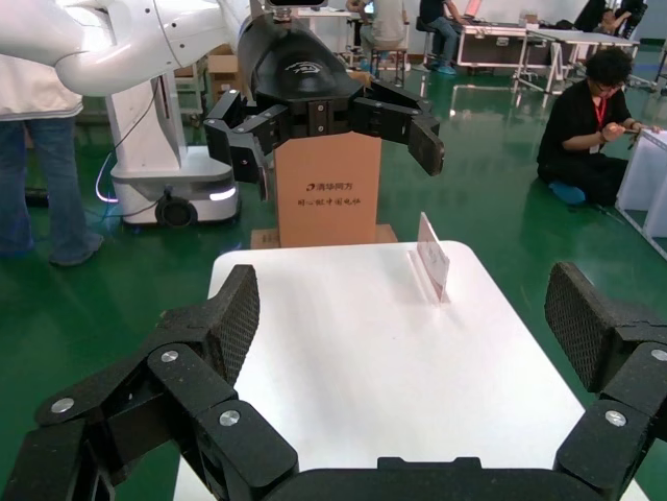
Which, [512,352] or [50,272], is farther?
[50,272]

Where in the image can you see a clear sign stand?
(431, 256)

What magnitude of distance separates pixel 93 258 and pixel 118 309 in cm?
51.1

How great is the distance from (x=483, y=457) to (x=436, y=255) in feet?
1.396

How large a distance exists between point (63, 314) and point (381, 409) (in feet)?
6.013

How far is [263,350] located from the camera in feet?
2.580

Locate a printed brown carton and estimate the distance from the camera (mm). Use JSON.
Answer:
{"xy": [326, 187], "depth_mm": 1842}

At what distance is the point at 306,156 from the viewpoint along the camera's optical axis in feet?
5.775

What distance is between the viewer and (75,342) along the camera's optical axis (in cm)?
188.3

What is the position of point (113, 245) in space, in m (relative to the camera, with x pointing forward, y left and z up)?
(2.506, 1.155, 0.024)

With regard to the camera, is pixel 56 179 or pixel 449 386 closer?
pixel 449 386

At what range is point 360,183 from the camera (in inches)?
72.71

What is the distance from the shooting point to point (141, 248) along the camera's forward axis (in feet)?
8.076

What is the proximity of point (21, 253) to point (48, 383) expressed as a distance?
1.029m

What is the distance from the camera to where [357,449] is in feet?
2.009

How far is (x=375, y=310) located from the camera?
85.7 cm

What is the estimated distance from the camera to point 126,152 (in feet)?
8.182

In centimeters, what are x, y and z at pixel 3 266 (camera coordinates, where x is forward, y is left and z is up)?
(238.4, 161.9, -8.1)
